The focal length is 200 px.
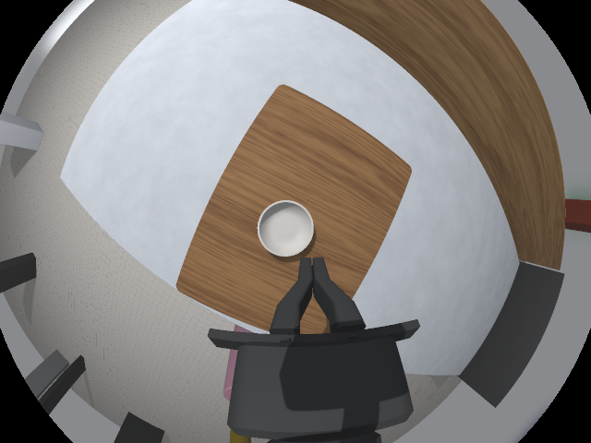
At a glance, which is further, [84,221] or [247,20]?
[84,221]

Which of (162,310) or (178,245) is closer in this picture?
(178,245)

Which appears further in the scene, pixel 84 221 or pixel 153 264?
pixel 84 221

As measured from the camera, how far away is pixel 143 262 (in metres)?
0.28

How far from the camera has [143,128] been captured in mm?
257

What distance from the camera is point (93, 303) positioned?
83.2cm

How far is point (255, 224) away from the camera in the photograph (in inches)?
12.10

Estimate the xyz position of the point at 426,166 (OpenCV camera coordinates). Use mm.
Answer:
(288, -121, 353)

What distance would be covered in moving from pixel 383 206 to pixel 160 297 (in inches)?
49.64

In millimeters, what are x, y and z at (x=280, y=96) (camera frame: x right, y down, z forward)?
(-27, -219, 293)

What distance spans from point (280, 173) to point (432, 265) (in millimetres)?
403

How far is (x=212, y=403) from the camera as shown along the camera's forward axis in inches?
41.54

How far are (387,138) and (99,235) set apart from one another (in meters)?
1.58

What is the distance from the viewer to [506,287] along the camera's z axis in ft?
1.69

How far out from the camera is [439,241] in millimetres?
377

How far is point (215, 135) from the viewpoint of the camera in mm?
283

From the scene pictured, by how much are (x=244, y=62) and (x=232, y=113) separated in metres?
0.12
